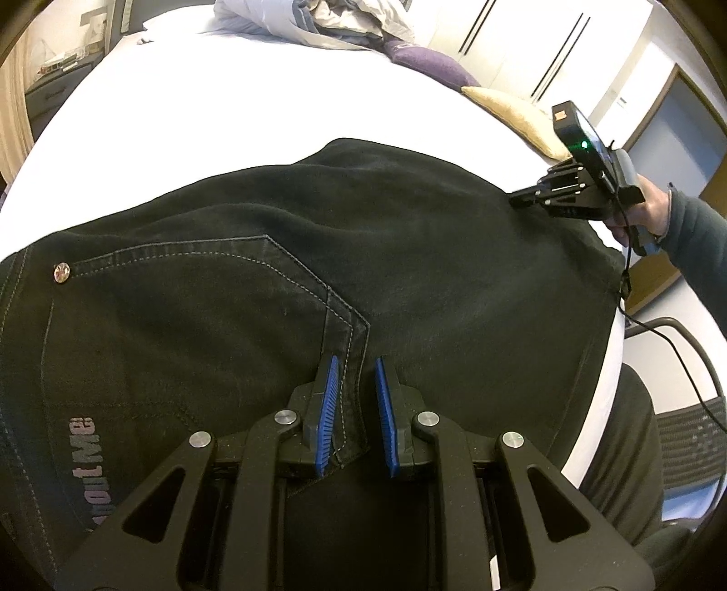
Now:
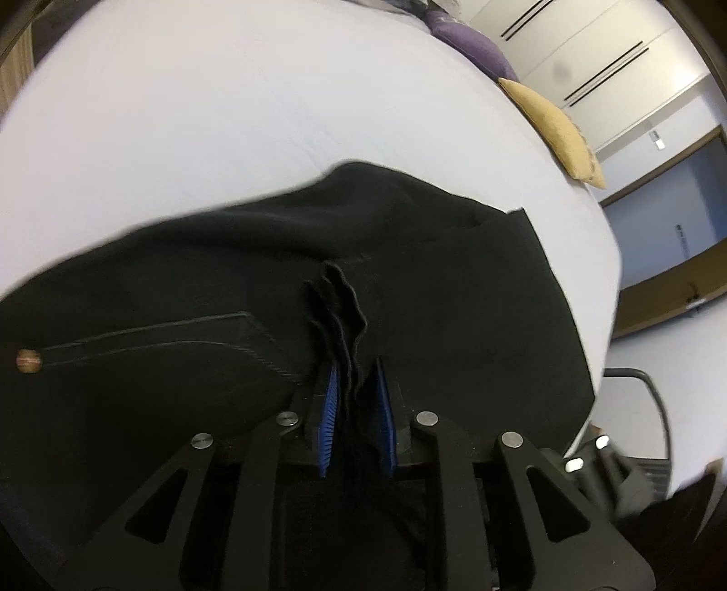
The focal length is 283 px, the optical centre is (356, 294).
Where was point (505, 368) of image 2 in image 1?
[474, 328]
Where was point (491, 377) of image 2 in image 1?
[454, 339]
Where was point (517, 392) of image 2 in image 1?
[499, 356]
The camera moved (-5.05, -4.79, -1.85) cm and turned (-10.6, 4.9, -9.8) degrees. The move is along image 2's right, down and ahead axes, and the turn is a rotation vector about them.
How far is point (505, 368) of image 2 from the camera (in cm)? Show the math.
Match in image 1: (474, 328)
Lens distortion: too large to triangulate
Estimated depth: about 16.3 cm
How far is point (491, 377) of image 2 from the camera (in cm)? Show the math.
Match in image 1: (454, 339)
Lens distortion: too large to triangulate
Estimated depth: about 15.7 cm
